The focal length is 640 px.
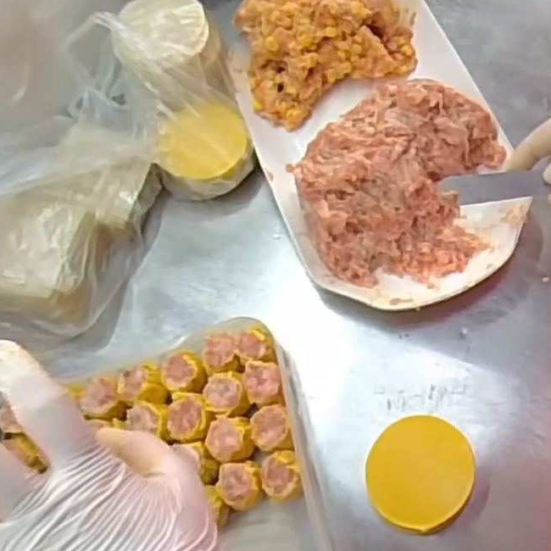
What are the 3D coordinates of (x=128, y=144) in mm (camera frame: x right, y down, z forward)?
(-116, -107, 544)

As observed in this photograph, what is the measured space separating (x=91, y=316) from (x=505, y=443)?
0.326 metres

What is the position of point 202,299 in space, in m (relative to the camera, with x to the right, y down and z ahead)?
(-0.057, 0.019, 0.547)

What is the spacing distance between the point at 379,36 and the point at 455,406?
330mm

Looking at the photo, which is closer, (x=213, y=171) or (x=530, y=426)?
(x=530, y=426)

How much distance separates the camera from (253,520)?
1.561 feet

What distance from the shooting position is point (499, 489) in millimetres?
456

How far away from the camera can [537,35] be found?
568 millimetres

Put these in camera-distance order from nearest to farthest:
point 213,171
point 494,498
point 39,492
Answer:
point 39,492
point 494,498
point 213,171

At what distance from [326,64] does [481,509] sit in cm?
38.4

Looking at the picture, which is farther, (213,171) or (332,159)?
(213,171)

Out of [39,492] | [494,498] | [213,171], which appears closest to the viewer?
[39,492]

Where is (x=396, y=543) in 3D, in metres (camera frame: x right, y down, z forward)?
(0.088, 0.191, 0.462)

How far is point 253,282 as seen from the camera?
0.542 meters

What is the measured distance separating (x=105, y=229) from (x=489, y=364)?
319mm

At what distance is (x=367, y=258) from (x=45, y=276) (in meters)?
0.235

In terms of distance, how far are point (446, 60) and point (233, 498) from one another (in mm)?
396

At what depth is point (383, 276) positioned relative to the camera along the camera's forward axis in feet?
1.658

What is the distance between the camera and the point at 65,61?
564mm

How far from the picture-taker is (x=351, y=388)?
495mm

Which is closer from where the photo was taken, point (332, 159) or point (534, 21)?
point (332, 159)

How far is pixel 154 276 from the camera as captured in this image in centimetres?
56.4

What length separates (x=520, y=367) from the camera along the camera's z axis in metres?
0.472
